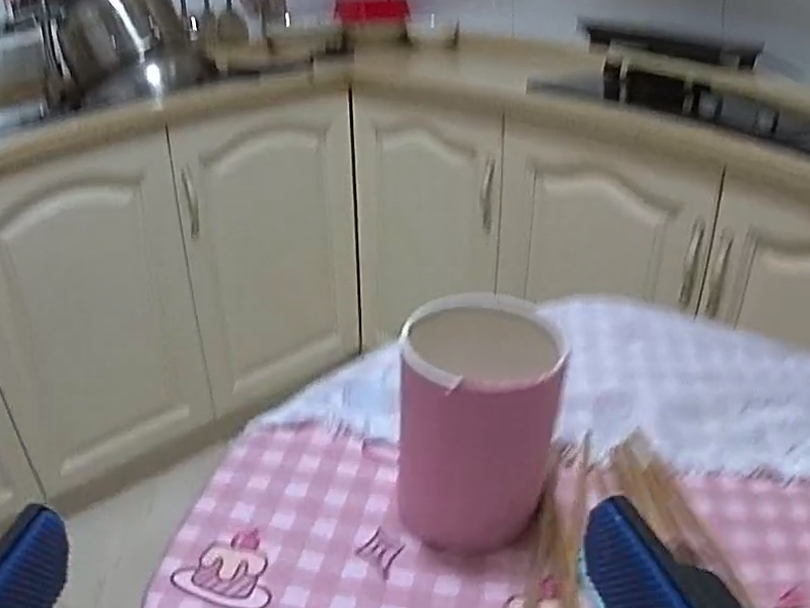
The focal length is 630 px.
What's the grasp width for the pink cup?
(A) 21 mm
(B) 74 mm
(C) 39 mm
B
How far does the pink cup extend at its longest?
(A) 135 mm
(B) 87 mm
A
